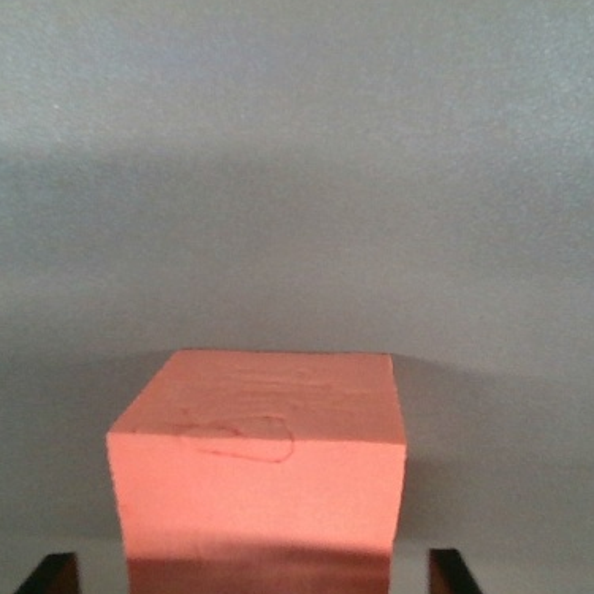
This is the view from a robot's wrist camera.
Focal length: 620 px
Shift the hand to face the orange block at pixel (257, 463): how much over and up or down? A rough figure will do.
right 2 millimetres and up 37 millimetres
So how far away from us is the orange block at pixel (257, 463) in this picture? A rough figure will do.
~131 millimetres
